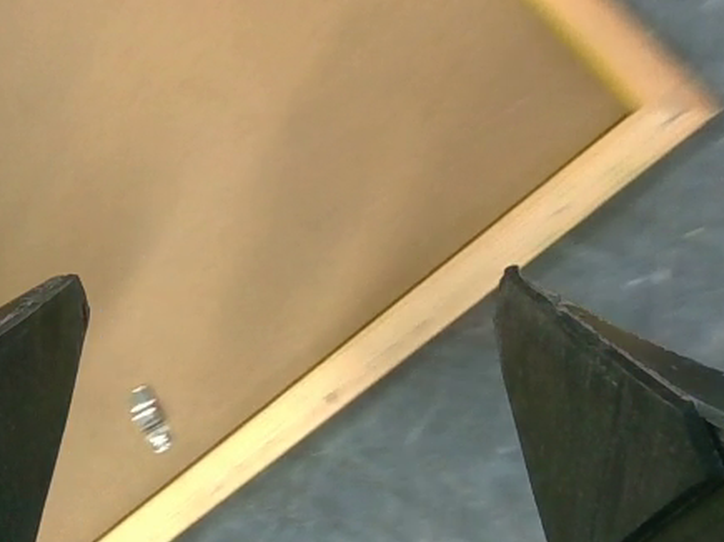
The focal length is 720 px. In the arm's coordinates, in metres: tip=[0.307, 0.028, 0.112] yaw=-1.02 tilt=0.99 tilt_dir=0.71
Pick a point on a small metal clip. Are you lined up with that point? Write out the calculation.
Small metal clip: pixel (145, 409)
Spot straight below the gripper: (359, 282)
Offset right in the image ≈ -0.081 m
Offset up in the image ≈ -0.048 m
Image right, in the arm's axes = (cos(yaw), sin(yaw)) = (cos(-1.02), sin(-1.02)) = (0.523, -0.852)
Image up, in the arm's axes = (-sin(yaw), cos(yaw)) = (0.852, 0.523)
Move = offset right × image right + offset up × image up = -0.081 × (0.523, -0.852) + (-0.048) × (0.852, 0.523) = (-0.083, 0.044) m
Goal = tip + move = (0.307, 0.028) + (-0.083, 0.044) = (0.224, 0.072) m
Length of the move = √((-0.083)² + 0.044²) = 0.094 m
Lined up (within 0.02 m)? 0.094 ≥ 0.02, so no
